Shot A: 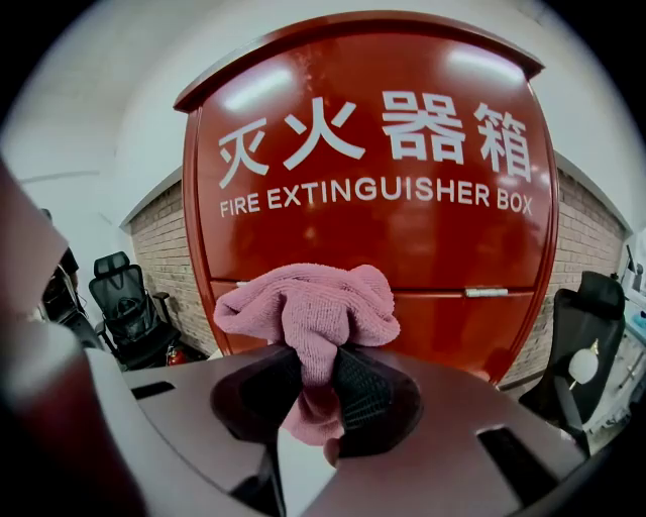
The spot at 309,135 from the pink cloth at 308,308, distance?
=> 3.7 inches
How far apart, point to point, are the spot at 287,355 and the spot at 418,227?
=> 3.8 inches
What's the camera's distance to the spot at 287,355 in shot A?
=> 2.9 inches
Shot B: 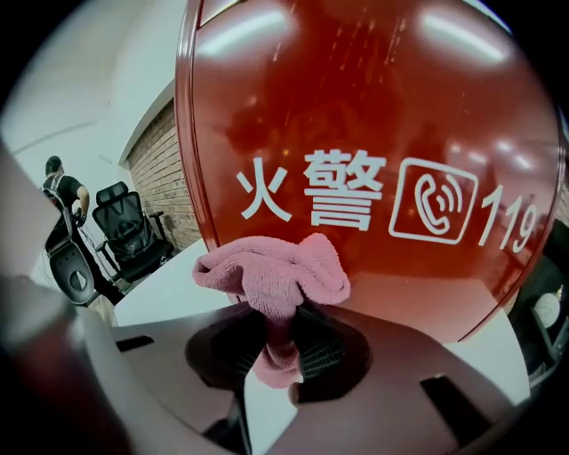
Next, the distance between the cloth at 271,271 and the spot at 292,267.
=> 0.5 inches
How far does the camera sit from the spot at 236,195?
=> 3.5 inches
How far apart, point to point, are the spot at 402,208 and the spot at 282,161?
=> 2.4 inches
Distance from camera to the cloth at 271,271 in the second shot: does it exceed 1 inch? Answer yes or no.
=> yes
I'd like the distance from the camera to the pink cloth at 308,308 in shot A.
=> 2.9 inches
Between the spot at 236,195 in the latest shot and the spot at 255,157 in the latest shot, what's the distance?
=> 1.3 inches
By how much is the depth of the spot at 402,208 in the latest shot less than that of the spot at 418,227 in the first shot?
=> 0.9 inches
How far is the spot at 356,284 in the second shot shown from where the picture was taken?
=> 3.0 inches
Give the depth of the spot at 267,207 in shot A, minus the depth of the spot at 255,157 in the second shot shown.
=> 0.9 inches
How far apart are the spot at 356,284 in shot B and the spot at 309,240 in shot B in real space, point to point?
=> 1.6 inches
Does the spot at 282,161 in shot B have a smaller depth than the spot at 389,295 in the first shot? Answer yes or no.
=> yes
